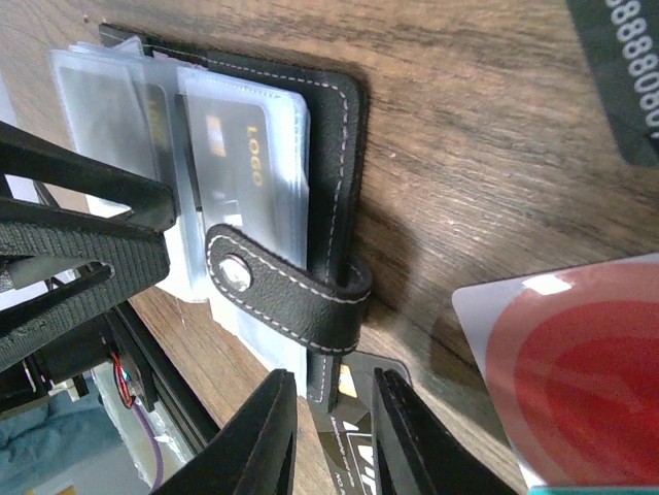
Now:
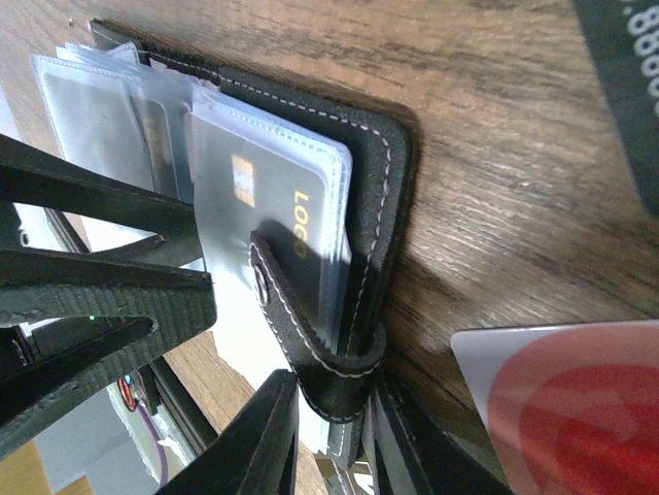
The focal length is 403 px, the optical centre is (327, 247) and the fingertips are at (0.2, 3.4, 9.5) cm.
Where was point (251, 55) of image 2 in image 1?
[269, 41]
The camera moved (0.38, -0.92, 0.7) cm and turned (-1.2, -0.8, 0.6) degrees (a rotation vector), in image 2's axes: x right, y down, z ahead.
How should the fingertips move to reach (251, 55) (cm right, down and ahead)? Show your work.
Same point in image 1: (269, 41)
Lens distortion: small
With the camera's turn undone = (269, 41) rotated by (1.2, 0.8, -0.6) degrees = (272, 31)
Parallax in y = 31 - 55 = -24 px
Pixels from centre = 31 - 247 = -216 px
Depth = (focal length * move down - pixels from centre * move ahead) / parallax = (403 * (-0.92) - (-216) * 0.7) / (-24) = (-370.76 - (-151.2)) / (-24) = -219.56 / (-24) = 9.1 cm
Right of the camera = (x - centre x) * depth / focal length = (251 - 327) * 9.1 / 403 = -1.7 cm
Down from the camera = (y - centre y) * depth / focal length = (55 - 247) * 9.1 / 403 = -4.3 cm
From the fingertips = (right, down, depth) - fingertips = (-1.7, -4.3, 9.1) - (0.2, 3.4, 9.5) = (-1.9, -7.7, -0.4) cm
Between the fingers? no
